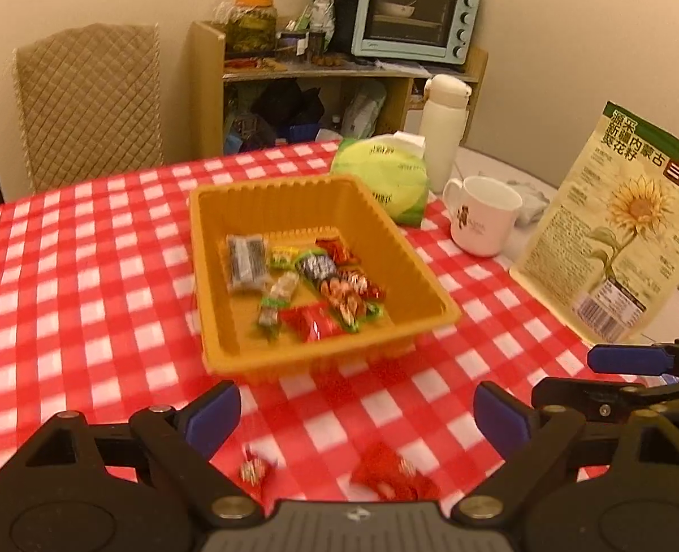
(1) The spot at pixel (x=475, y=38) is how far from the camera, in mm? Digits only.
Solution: 1263
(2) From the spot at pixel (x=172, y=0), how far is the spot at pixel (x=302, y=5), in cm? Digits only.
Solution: 45
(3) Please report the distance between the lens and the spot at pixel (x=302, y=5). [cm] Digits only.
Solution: 124
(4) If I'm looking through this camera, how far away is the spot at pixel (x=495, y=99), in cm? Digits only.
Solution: 129
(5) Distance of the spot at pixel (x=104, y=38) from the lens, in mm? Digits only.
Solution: 880
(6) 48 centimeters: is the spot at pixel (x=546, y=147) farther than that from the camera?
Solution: Yep.
